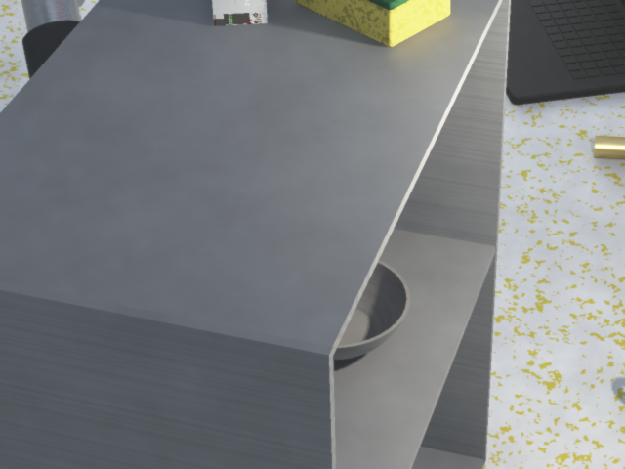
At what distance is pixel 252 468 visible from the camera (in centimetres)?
93.6

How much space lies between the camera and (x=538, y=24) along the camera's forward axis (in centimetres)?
212.7

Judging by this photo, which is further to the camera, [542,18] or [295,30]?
[542,18]

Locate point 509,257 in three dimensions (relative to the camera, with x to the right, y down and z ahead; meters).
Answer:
(0.215, 0.025, 1.751)

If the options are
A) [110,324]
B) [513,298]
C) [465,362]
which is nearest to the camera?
[110,324]

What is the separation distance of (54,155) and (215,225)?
0.132m

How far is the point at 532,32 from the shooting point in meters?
2.111

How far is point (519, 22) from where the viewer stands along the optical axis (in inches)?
83.94

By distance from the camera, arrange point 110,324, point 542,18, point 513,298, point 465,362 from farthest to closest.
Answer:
point 542,18 > point 513,298 > point 465,362 > point 110,324

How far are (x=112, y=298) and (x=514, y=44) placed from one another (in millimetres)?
1271

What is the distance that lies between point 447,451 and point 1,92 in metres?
0.849

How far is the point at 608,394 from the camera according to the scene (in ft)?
5.163

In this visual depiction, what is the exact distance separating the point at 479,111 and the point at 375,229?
347 millimetres

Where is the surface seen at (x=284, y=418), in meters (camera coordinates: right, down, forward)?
(-0.016, 0.104, 0.903)

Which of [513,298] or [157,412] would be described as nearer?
[157,412]

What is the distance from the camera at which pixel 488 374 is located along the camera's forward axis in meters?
1.433

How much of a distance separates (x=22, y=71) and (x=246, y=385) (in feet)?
4.185

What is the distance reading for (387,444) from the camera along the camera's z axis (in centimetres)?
116.3

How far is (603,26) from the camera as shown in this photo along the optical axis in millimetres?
2116

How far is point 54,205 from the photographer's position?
980 millimetres

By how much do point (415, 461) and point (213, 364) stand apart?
63.6 centimetres

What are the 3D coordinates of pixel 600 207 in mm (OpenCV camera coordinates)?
(326, -30, 1819)
